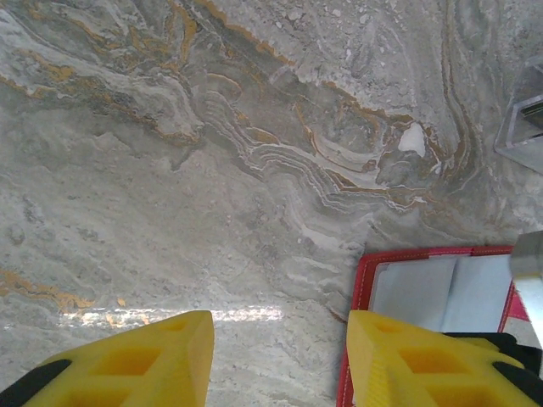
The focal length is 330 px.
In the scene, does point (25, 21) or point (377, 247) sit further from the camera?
point (377, 247)

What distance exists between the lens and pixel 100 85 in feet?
0.408

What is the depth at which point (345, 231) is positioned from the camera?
18.7 cm

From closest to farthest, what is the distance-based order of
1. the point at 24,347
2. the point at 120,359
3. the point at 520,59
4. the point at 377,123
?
1. the point at 120,359
2. the point at 24,347
3. the point at 377,123
4. the point at 520,59

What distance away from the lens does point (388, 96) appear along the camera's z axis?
0.179 meters

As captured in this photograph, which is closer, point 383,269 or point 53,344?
point 53,344

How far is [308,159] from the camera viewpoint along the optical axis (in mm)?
167

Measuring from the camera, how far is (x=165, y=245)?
14.7 cm

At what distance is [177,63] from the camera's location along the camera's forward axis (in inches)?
5.26

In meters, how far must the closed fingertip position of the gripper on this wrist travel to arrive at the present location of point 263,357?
0.102

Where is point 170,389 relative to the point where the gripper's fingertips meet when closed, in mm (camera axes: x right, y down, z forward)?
(-21, -1, -32)

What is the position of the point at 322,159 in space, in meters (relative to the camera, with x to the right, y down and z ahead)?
(0.024, -0.023, 0.171)

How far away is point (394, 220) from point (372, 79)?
0.271ft

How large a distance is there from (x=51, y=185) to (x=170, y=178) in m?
0.044

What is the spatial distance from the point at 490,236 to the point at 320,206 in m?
0.152

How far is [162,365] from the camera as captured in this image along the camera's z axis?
0.062 meters

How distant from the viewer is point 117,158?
132 millimetres

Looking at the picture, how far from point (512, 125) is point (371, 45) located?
131 millimetres

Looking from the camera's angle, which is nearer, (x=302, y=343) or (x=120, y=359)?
(x=120, y=359)

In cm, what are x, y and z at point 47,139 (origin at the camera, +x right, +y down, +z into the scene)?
(-8.4, -2.4, 12.1)

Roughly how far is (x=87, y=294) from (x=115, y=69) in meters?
0.091

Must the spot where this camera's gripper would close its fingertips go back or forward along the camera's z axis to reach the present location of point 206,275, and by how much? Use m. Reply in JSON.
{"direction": "forward", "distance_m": 0.065}

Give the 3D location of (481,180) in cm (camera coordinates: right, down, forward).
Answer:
(14.0, -1.6, 22.5)

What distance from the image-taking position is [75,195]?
0.422 feet

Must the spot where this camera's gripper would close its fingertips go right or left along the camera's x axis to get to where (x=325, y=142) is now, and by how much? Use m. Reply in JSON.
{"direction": "right", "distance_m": 0.024}

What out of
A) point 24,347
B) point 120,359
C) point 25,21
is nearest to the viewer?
point 120,359
